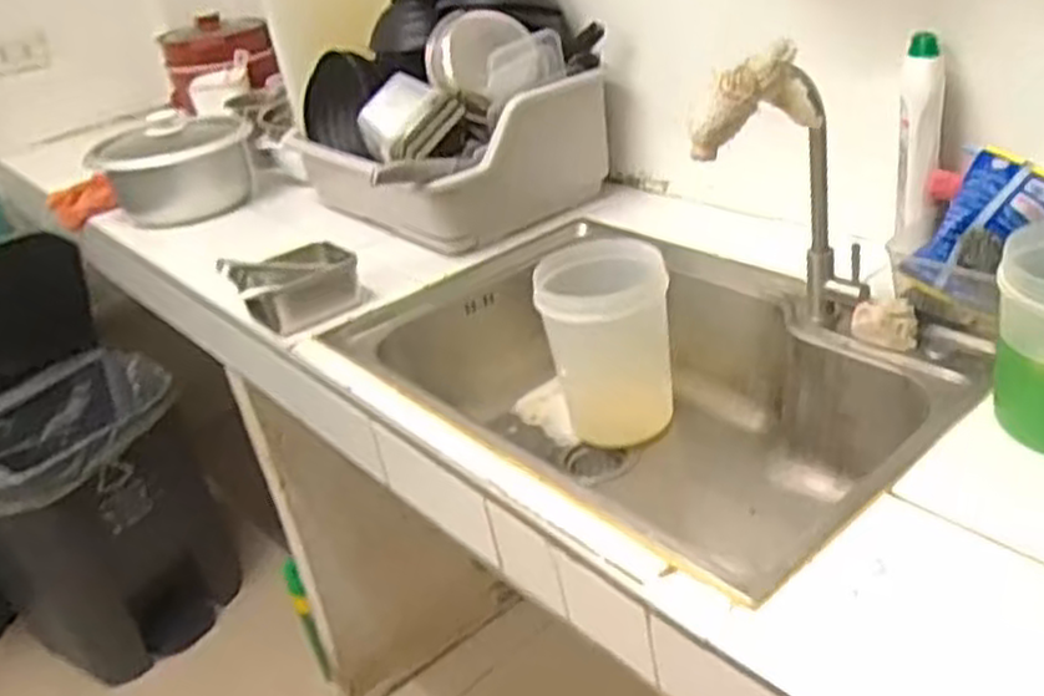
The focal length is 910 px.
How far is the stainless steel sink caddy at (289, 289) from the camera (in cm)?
110.1
